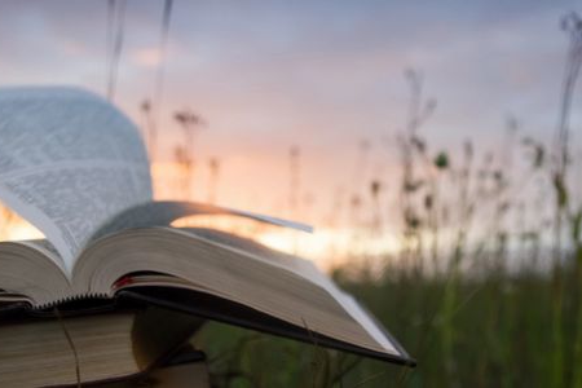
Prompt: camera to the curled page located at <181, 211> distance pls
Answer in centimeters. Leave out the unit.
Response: 58.9

